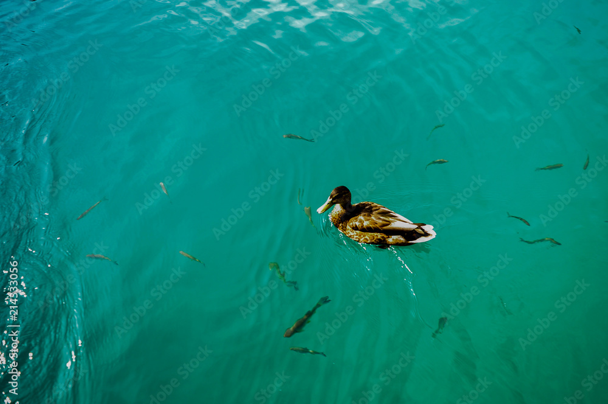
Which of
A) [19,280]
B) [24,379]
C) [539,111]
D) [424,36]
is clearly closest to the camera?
[24,379]

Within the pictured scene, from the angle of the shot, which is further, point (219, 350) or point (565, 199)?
point (565, 199)

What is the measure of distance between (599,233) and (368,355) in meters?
3.27

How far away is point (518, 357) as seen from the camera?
3.57 m

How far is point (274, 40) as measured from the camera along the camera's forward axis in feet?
23.1

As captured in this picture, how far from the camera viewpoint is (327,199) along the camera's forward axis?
468 centimetres

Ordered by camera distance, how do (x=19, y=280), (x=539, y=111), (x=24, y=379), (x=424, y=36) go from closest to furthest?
(x=24, y=379)
(x=19, y=280)
(x=539, y=111)
(x=424, y=36)

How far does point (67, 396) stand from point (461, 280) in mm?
4135

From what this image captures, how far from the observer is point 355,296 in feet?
12.9

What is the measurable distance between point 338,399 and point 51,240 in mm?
3886

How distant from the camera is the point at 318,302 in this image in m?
3.88

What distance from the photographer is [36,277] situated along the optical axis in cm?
418

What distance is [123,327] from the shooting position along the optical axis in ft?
12.6

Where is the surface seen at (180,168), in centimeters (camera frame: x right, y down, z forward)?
(-178, -49, 522)

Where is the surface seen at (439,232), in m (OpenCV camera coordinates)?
(1.62, 0.36, 4.34)

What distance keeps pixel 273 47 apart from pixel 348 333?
5.42m

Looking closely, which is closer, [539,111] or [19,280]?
[19,280]

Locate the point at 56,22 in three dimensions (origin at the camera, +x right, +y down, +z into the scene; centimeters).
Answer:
(-531, -384, 776)

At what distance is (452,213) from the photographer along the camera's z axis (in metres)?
4.55

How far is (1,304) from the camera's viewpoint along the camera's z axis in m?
3.95

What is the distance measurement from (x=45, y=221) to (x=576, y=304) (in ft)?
21.0

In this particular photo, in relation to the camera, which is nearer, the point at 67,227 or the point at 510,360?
the point at 510,360

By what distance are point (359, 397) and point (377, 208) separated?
6.62 ft
